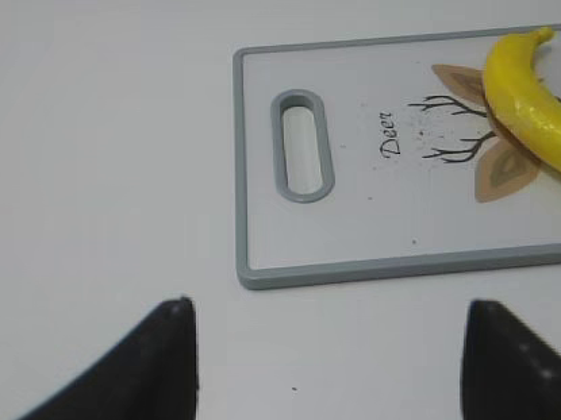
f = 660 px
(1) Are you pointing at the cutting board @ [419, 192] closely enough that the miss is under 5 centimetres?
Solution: No
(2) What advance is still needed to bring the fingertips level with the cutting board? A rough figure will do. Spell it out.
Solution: Thirty-one centimetres
